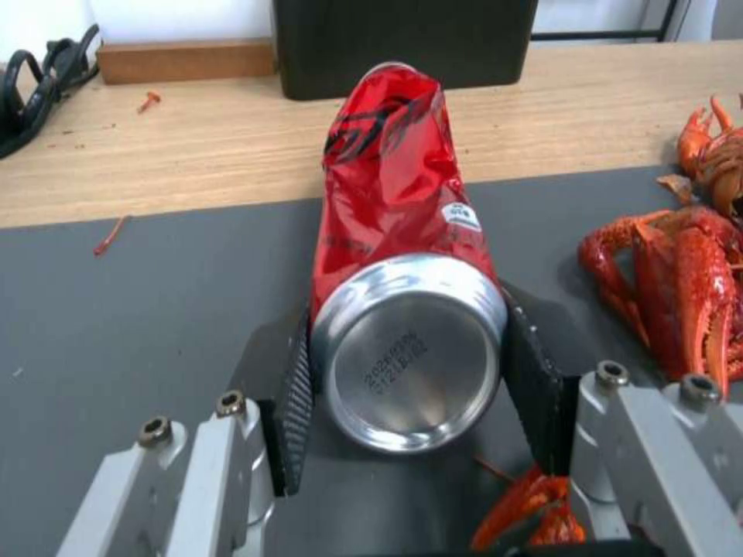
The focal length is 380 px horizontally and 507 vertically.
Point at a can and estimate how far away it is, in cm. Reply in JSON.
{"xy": [409, 314], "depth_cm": 10.0}
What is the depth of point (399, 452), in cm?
11.3
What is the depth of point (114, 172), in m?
0.233
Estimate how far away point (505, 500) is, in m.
0.097
